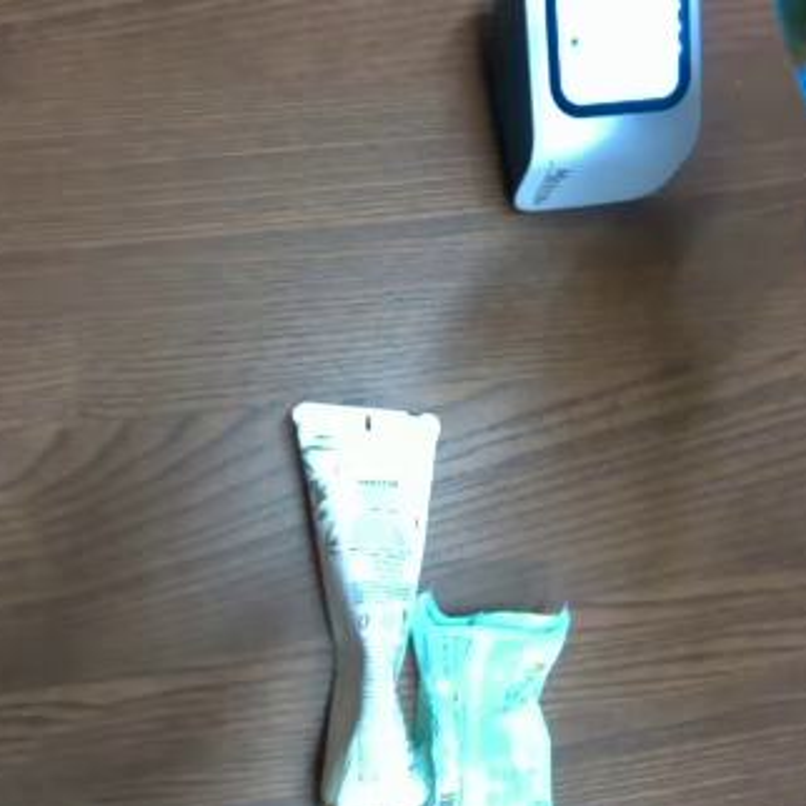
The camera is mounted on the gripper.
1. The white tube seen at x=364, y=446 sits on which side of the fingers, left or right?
Left
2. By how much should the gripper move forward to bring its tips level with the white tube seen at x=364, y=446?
28.1 centimeters
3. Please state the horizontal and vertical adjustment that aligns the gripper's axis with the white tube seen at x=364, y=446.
1.1 centimeters left; 9.7 centimeters down
